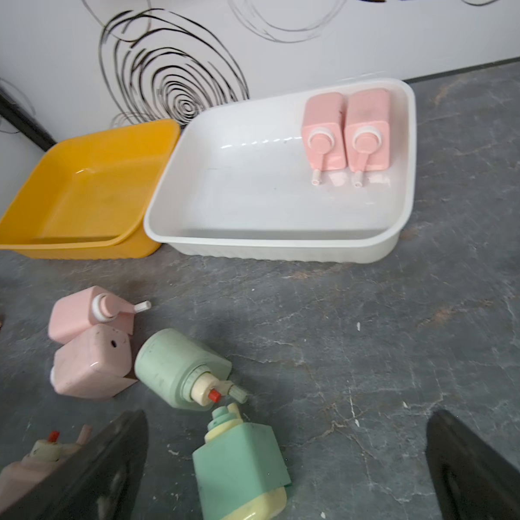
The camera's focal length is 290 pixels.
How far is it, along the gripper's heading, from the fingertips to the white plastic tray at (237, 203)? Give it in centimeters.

Roughly 39.1 cm ahead of the tips.

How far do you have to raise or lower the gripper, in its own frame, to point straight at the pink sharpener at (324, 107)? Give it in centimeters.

For the arm to point straight at the pink sharpener at (324, 107), its up/down shift in the gripper's own frame is 8.3 cm up.

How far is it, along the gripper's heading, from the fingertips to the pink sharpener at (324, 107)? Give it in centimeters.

Roughly 36.6 cm ahead of the tips.

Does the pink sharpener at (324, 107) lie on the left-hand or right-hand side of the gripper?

Going by the photo, right.

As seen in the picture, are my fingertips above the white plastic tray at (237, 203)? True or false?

False.

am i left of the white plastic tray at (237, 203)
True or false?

False.

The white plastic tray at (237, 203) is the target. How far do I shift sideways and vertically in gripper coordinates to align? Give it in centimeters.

The gripper should go 8.0 cm to the left and 4.6 cm down.

